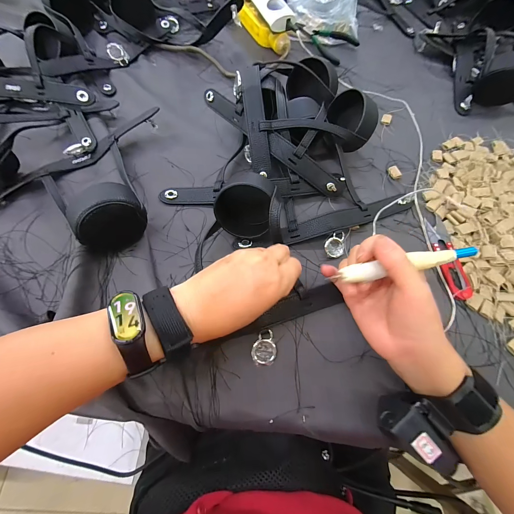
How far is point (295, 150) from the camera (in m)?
0.29
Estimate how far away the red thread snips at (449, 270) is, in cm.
30.7
